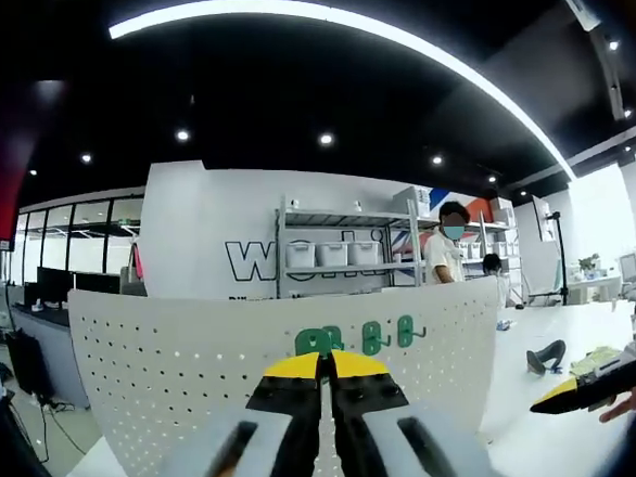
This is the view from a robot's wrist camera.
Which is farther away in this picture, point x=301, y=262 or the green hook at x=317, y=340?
point x=301, y=262
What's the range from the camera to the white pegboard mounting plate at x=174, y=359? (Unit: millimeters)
195 millimeters
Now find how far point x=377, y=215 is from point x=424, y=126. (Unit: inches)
53.9 inches
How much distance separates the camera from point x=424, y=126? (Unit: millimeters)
2447 millimeters
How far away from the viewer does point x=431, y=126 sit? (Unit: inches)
95.7 inches
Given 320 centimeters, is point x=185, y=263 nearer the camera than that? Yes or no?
yes
